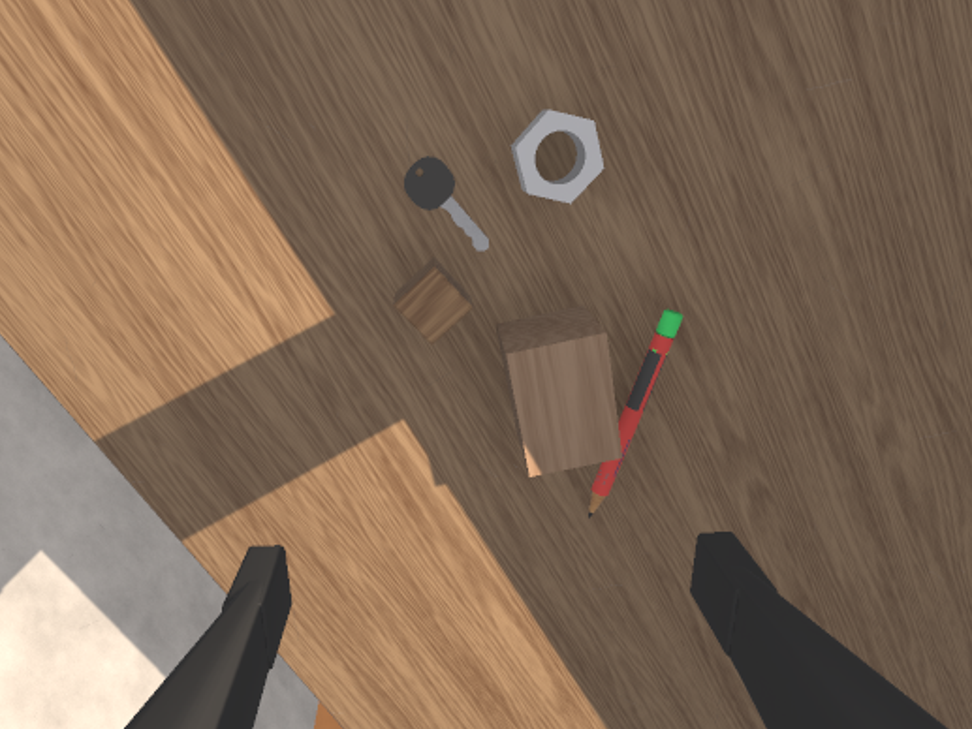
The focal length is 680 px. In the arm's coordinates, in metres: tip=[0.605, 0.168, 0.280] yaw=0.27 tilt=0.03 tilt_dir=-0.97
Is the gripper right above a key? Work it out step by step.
Key: at (438, 194)
Where the gripper would land: (454, 323)
Gap right in the picture ≈ -0.006 m
Gap up in the picture ≈ 0.061 m
Picture right, in the arm's axes = (cos(yaw), sin(yaw)) = (cos(0.27), sin(0.27)) = (0.964, 0.267)
Picture up, in the arm's axes = (-sin(yaw), cos(yaw)) = (-0.267, 0.964)
Move = gap right × picture right + gap up × picture up = -0.006 × (0.964, 0.267) + 0.061 × (-0.267, 0.964) = (-0.022, 0.057) m
New position = tip + move = (0.605, 0.168) + (-0.022, 0.057) = (0.583, 0.225) m
Length of the move = √((-0.022)² + 0.057²) = 0.061 m
Lined up (within 0.02 m)? 0.061 ≥ 0.02, so no
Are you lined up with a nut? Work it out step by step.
Nut: at (581, 166)
Where the gripper would land: (454, 323)
Gap right in the picture ≈ 0.064 m
Gap up in the picture ≈ 0.074 m
Picture right, in the arm's axes = (cos(yaw), sin(yaw)) = (cos(0.27), sin(0.27)) = (0.964, 0.267)
Picture up, in the arm's axes = (-sin(yaw), cos(yaw)) = (-0.267, 0.964)
Move = gap right × picture right + gap up × picture up = 0.064 × (0.964, 0.267) + 0.074 × (-0.267, 0.964) = (0.042, 0.088) m
New position = tip + move = (0.605, 0.168) + (0.042, 0.088) = (0.647, 0.256) m
Length of the move = √(0.042² + 0.088²) = 0.098 m
Lined up (within 0.02 m)? 0.098 ≥ 0.02, so no
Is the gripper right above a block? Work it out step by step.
Block: at (433, 301)
Where the gripper would land: (454, 323)
Gap right in the picture ≈ -0.011 m
Gap up in the picture ≈ 0.011 m
Picture right, in the arm's axes = (cos(yaw), sin(yaw)) = (cos(0.27), sin(0.27)) = (0.964, 0.267)
Picture up, in the arm's axes = (-sin(yaw), cos(yaw)) = (-0.267, 0.964)
Move = gap right × picture right + gap up × picture up = -0.011 × (0.964, 0.267) + 0.011 × (-0.267, 0.964) = (-0.014, 0.008) m
New position = tip + move = (0.605, 0.168) + (-0.014, 0.008) = (0.591, 0.176) m
Length of the move = √((-0.014)² + 0.008²) = 0.016 m
Lined up (within 0.02 m)? 0.016 < 0.02, so yes
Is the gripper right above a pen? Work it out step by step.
Pen: at (638, 403)
Where the gripper would land: (454, 323)
Gap right in the picture ≈ 0.104 m
Gap up in the picture ≈ -0.056 m
Picture right, in the arm's axes = (cos(yaw), sin(yaw)) = (cos(0.27), sin(0.27)) = (0.964, 0.267)
Picture up, in the arm's axes = (-sin(yaw), cos(yaw)) = (-0.267, 0.964)
Move = gap right × picture right + gap up × picture up = 0.104 × (0.964, 0.267) + (-0.056) × (-0.267, 0.964) = (0.115, -0.026) m
New position = tip + move = (0.605, 0.168) + (0.115, -0.026) = (0.720, 0.142) m
Length of the move = √(0.115² + (-0.026)²) = 0.118 m
Lined up (within 0.02 m)? 0.118 ≥ 0.02, so no
